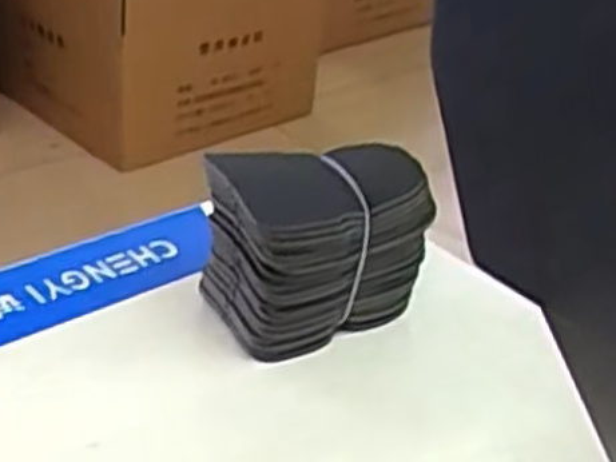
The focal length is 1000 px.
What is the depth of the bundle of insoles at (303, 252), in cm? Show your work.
Edge pixels: (208, 254), (424, 252)
Actual size ≈ 13.3 cm
Size in the image = √((424 - 208)² + (254 - 252)²) = 216 px
Depth = focal length × actual size / size in the image = 1000 × 13.3 / 216 = 61.6 cm
